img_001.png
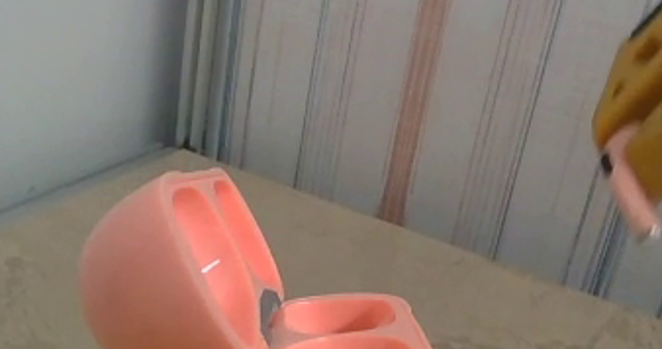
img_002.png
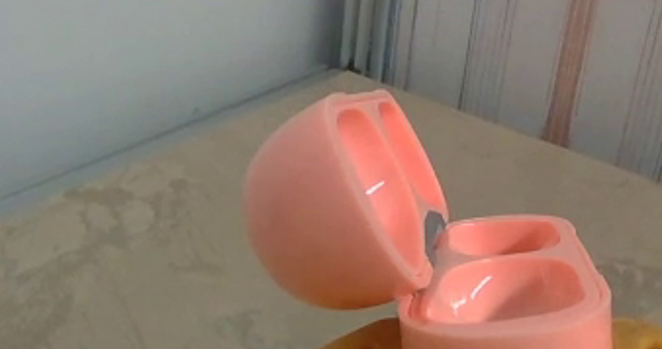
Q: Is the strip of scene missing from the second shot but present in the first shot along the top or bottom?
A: top
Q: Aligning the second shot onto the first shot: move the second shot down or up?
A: down
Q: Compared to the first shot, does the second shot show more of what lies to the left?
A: yes
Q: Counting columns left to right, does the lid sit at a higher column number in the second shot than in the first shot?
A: yes
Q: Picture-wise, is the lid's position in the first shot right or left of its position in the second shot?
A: left
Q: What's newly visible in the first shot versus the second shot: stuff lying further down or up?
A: up
